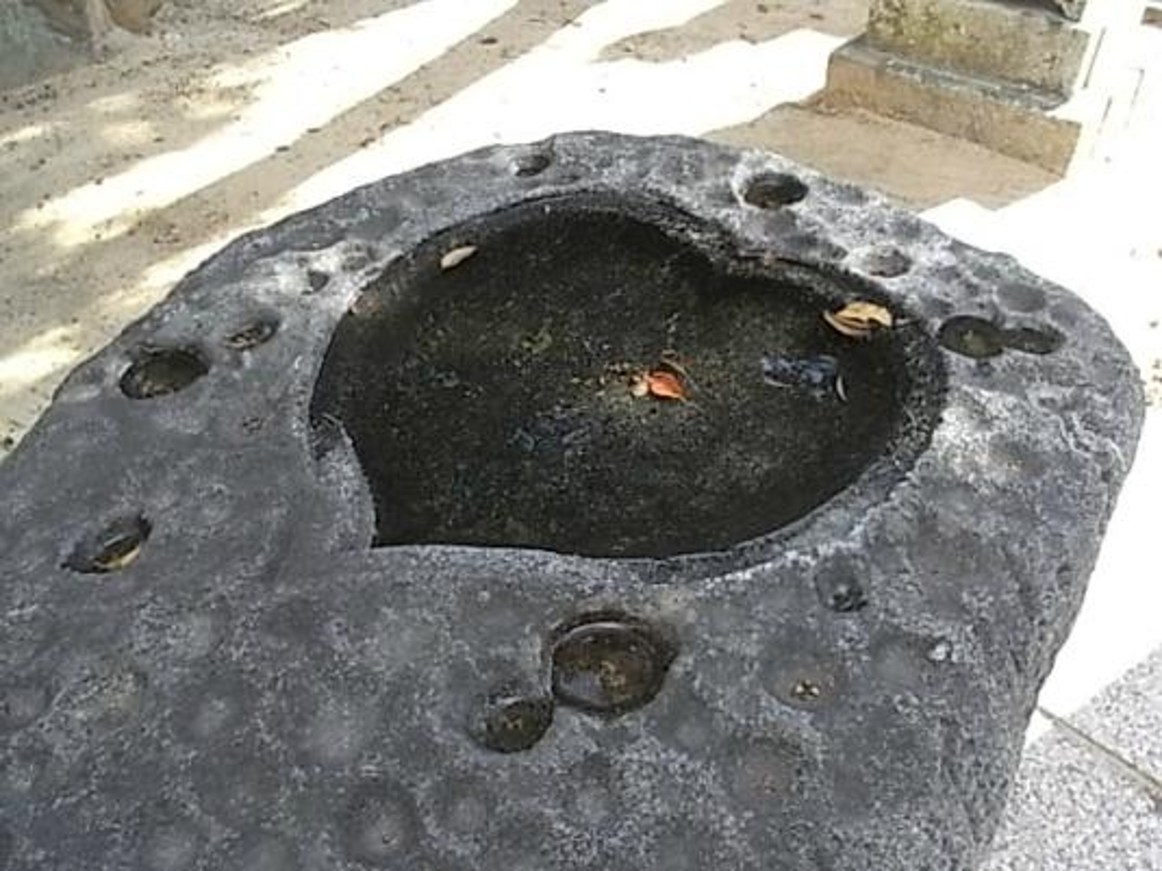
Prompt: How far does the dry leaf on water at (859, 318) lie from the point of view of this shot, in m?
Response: About 1.67 m

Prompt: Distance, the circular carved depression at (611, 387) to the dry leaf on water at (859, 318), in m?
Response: About 0.24 m

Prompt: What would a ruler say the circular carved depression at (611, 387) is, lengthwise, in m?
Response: About 0.48 m

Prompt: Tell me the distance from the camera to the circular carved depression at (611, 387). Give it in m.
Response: About 1.81 m

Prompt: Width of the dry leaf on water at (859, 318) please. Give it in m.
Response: About 0.03 m

